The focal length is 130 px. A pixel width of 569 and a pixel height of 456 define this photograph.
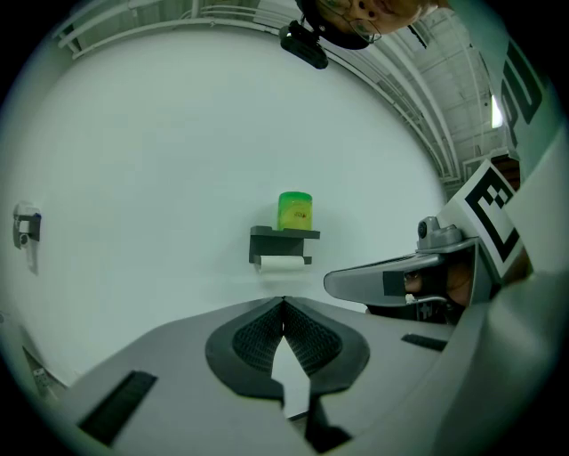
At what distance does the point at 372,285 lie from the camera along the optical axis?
83 mm

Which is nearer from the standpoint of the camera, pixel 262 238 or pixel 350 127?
pixel 262 238

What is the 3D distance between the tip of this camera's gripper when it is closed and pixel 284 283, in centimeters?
29.1

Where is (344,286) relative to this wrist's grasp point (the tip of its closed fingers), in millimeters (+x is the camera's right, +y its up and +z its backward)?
(41, 7, 12)

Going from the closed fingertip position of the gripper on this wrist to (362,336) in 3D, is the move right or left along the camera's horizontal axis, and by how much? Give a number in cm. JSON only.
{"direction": "right", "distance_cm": 2.8}

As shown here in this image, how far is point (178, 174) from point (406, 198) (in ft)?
3.927

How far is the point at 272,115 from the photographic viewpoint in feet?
1.303

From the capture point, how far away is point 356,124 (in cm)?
57.7

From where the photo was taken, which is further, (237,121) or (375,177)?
(375,177)

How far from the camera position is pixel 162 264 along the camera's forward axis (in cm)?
26.2

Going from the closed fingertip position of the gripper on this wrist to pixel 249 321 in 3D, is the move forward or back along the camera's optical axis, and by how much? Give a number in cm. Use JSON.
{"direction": "back", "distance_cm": 4.7}

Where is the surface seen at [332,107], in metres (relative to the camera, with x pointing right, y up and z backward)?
(0.249, 0.616, -0.522)

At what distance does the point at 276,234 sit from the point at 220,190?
0.640ft

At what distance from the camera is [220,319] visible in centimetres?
6.3

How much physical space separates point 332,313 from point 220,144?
1.462ft

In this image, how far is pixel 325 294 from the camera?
1.406 feet

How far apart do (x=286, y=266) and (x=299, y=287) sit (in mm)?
150

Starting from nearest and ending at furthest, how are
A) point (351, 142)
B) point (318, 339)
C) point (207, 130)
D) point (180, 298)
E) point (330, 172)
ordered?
point (318, 339), point (180, 298), point (207, 130), point (330, 172), point (351, 142)

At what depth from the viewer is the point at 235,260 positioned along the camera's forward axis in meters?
0.336

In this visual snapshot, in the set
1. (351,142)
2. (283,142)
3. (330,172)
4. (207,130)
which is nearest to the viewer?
(207,130)

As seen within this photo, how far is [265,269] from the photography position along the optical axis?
0.908ft

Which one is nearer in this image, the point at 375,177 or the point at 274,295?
the point at 274,295

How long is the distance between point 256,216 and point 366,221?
459mm

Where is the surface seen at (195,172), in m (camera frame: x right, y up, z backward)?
(-0.235, 0.149, -0.303)

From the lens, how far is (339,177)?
0.482 metres

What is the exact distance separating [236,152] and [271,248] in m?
0.295

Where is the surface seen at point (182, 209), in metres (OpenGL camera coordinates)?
(-0.254, 0.048, -0.290)
